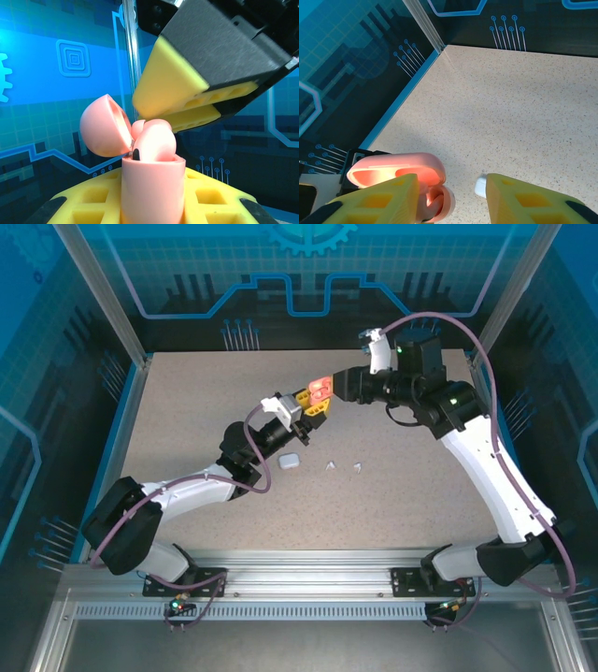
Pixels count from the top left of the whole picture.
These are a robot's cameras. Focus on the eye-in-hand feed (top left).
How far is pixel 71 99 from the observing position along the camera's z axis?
58.8 centimetres

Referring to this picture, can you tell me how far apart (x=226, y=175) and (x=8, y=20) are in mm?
810

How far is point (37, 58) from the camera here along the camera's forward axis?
511 millimetres

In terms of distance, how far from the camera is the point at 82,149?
613 mm

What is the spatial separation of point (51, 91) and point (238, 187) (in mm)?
694

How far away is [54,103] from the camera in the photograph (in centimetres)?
54.3

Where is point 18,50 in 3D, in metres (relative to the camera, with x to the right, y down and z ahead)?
(-0.345, -0.162, 0.474)

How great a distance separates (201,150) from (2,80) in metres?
0.656

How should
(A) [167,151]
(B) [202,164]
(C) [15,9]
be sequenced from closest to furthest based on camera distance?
(A) [167,151] < (C) [15,9] < (B) [202,164]

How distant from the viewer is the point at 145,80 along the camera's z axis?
0.093 metres

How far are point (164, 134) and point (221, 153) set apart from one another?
0.655m

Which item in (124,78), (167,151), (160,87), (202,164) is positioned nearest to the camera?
(167,151)

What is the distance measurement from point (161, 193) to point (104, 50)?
725 millimetres

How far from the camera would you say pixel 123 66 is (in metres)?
0.779

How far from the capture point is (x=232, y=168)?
0.637 m

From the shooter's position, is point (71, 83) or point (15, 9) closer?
point (15, 9)

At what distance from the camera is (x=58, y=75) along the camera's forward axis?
0.556 m

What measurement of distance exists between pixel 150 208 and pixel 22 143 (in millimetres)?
544

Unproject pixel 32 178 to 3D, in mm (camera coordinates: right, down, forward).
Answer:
(-318, 180, 489)

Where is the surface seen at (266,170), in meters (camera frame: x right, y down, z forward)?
(0.374, 0.189, 0.572)

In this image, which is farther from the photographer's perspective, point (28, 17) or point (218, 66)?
point (28, 17)

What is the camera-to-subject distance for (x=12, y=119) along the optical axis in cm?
45.8

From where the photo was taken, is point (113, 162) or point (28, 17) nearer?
point (28, 17)
